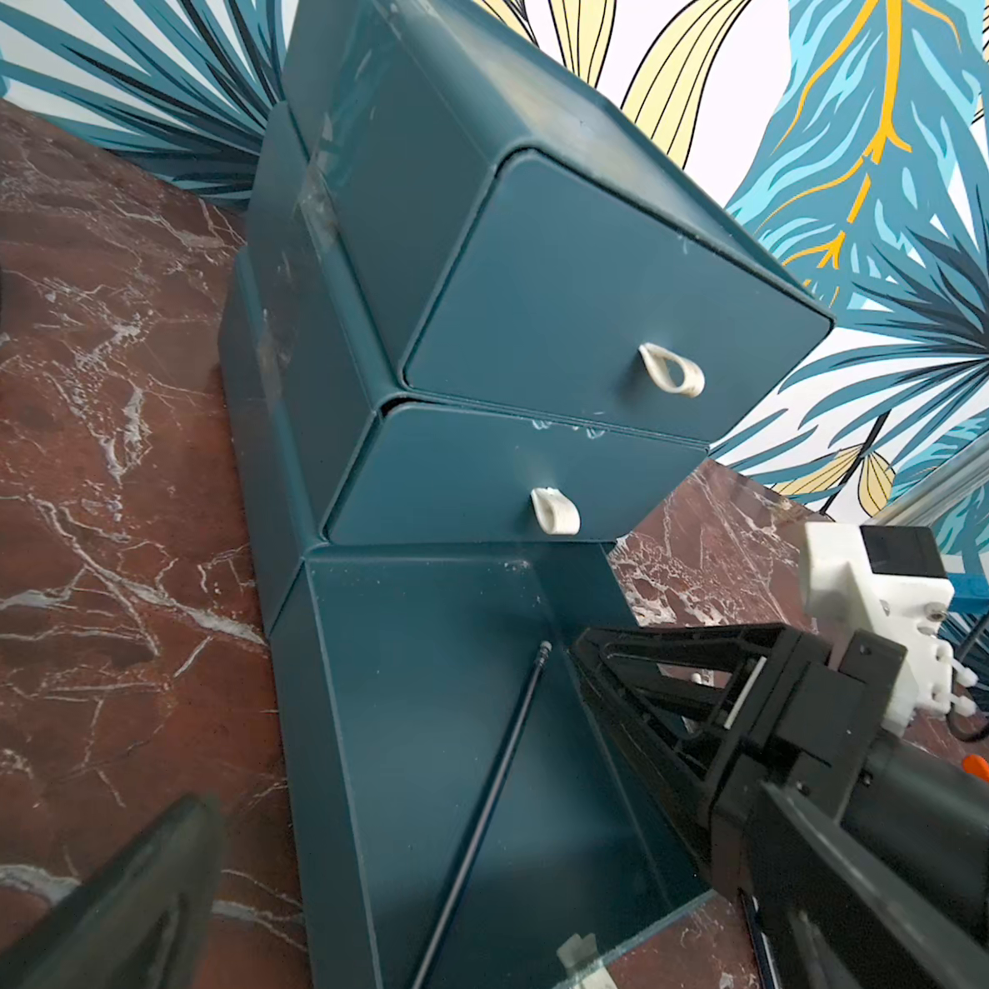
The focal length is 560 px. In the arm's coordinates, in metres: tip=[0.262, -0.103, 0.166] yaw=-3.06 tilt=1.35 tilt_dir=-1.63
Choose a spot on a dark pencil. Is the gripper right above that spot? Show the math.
Dark pencil: at (499, 780)
Going straight down, the gripper lands at: (233, 987)
Gap right in the image ≈ 0.100 m
Gap up in the image ≈ 0.081 m
Image right, in the arm's axes = (cos(yaw), sin(yaw)) = (cos(-3.06), sin(-3.06)) = (-0.997, -0.082)
Image up, in the arm's axes = (-sin(yaw), cos(yaw)) = (0.082, -0.997)
Move = gap right · image right + gap up · image up = 0.100 · (-0.997, -0.082) + 0.081 · (0.082, -0.997) = (-0.093, -0.089) m
New position = tip + move = (0.262, -0.103) + (-0.093, -0.089) = (0.169, -0.192) m
Distance to move = √((-0.093)² + (-0.089)²) = 0.129 m
Lined up (within 0.02 m)? 0.129 ≥ 0.02, so no
